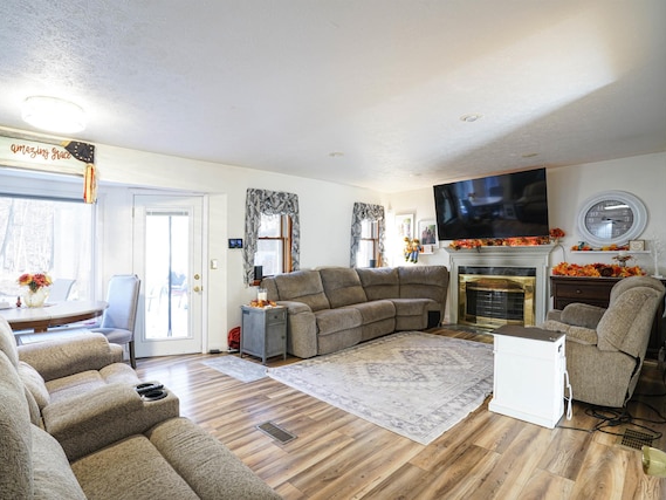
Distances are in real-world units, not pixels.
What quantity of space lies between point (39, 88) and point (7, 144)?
1207 mm

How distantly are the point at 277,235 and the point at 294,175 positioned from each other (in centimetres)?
102

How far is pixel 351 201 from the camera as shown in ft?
22.5

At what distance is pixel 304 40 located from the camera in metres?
2.06

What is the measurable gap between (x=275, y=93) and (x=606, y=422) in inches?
147

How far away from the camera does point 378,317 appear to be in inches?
217

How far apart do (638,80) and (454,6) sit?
184cm

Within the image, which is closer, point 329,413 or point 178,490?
point 178,490

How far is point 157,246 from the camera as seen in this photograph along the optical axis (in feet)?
15.5

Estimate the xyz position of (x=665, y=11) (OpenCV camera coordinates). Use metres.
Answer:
(1.71, -1.23, 1.93)

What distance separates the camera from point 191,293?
4888 mm

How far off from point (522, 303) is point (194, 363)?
201 inches

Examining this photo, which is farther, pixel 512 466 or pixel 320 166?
pixel 320 166

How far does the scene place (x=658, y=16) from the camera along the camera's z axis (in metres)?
1.98

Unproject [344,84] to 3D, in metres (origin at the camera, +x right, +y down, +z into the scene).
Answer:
(0.08, -1.22, 2.64)

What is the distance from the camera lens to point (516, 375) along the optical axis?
3030 mm

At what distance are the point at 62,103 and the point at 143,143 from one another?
117 cm

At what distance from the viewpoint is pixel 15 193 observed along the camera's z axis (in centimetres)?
390

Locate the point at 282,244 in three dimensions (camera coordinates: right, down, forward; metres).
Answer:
(-0.82, -0.09, 5.73)

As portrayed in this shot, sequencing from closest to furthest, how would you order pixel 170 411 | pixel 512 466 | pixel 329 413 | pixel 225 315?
pixel 170 411
pixel 512 466
pixel 329 413
pixel 225 315

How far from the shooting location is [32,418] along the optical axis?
1.36 metres

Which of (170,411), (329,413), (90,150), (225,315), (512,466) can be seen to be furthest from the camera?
(225,315)

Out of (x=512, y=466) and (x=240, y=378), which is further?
(x=240, y=378)
